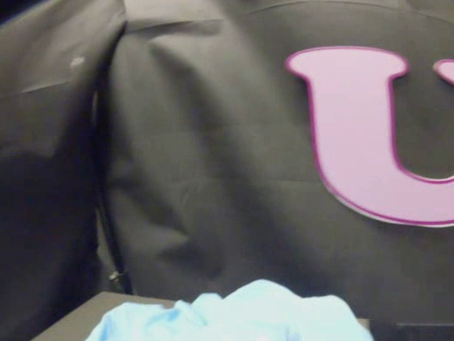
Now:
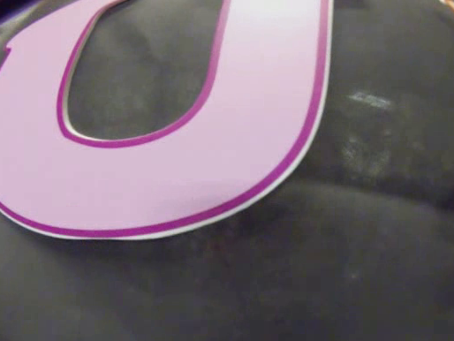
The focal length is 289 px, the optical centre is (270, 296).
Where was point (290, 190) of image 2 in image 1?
out of view
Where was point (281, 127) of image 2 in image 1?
out of view
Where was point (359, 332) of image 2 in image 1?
out of view
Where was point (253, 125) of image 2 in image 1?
out of view
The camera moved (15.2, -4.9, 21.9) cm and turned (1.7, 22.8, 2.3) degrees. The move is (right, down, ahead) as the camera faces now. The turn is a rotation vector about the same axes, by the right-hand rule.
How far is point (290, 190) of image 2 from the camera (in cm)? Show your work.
In image 1: out of view, so can't triangulate
Depth ≈ 15.0 cm
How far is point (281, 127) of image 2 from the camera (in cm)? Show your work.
In image 1: out of view, so can't triangulate
Depth ≈ 12.9 cm
